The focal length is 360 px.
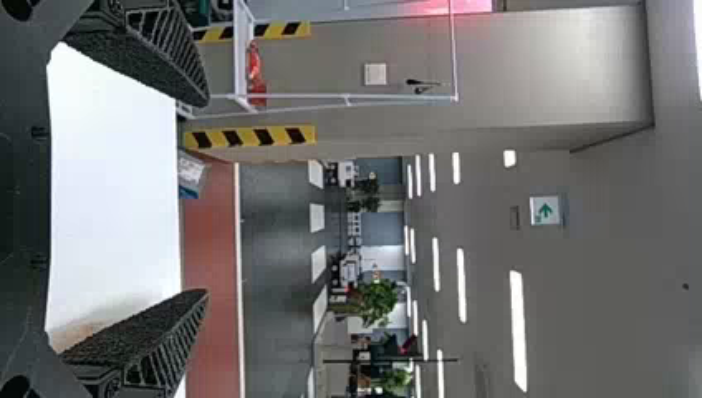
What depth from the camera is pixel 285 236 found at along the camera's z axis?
186.67 inches

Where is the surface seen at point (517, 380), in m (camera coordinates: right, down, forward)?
(1.832, 2.017, 3.919)

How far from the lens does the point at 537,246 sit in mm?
3423

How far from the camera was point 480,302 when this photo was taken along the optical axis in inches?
205.98

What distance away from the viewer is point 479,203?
518.2 cm

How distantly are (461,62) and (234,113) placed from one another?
4.368 ft

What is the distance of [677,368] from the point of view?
1891 mm

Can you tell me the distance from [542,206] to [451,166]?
3.965m

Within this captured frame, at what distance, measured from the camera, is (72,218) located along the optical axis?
0.353 metres

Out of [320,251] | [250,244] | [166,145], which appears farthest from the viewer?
[320,251]

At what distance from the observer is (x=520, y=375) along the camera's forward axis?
384.3cm

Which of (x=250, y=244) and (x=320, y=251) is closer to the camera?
(x=250, y=244)

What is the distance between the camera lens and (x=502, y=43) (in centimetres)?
203.1

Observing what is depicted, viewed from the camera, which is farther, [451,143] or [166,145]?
[451,143]

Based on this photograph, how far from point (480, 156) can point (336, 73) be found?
11.543 feet

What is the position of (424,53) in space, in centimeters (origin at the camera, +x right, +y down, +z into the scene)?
(42.4, -82.7, 206.1)

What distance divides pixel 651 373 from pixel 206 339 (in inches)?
107.57

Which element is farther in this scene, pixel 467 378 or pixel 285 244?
pixel 467 378

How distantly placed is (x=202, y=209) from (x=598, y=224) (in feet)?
8.991

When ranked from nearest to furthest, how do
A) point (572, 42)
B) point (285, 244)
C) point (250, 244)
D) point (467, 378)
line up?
point (572, 42) < point (250, 244) < point (285, 244) < point (467, 378)

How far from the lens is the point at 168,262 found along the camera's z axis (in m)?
0.518

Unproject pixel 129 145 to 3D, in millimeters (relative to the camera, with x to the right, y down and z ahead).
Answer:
(-276, -65, 444)

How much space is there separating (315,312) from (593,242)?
5104 mm
